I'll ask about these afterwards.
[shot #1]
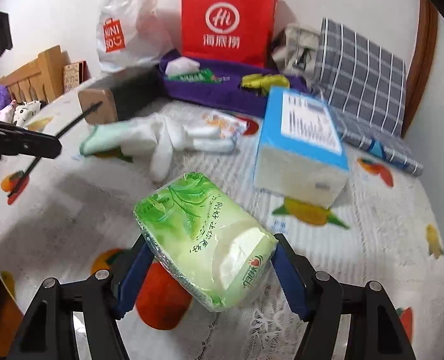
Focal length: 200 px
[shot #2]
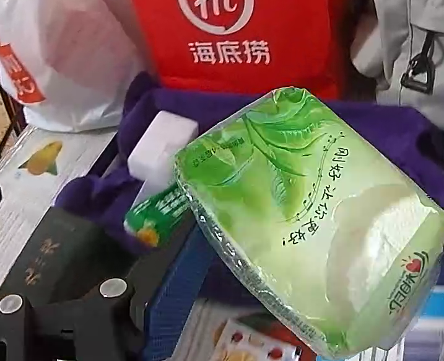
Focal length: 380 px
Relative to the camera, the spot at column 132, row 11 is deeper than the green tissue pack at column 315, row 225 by 44 centimeters.
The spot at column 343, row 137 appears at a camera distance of 11 centimeters.
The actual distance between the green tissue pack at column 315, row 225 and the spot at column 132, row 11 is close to 53 centimeters.
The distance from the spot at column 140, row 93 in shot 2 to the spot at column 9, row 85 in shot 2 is 21 centimeters.
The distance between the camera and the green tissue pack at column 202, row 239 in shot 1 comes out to 9 centimeters.
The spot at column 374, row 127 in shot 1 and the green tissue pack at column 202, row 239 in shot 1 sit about 47 centimeters from each other.
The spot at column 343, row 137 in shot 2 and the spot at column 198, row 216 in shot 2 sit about 5 centimeters from each other.
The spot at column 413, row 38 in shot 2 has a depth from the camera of 31 centimeters.
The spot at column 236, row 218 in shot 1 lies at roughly 10 centimeters from the camera.
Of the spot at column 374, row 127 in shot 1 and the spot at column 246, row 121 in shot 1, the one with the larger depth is the spot at column 374, row 127 in shot 1.
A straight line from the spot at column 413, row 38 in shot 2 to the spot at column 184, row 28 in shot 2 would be 24 centimeters long.
